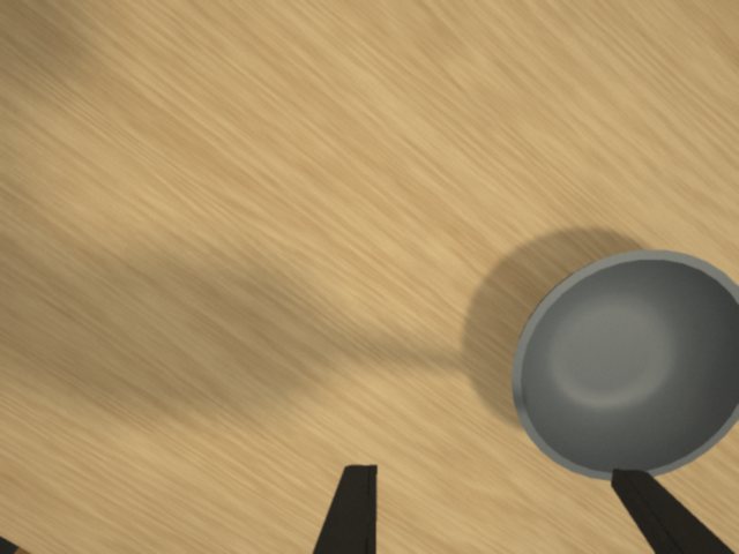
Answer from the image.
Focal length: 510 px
The bowl @ (631, 365) lies at roughly 181 mm from the camera.
Between point (270, 129) and point (505, 443), the lens is nearest to point (270, 129).
The camera sees point (201, 79) at a depth of 160 mm.
Measured point to point, the bowl @ (631, 365) and point (215, 89) are 169 mm apart.
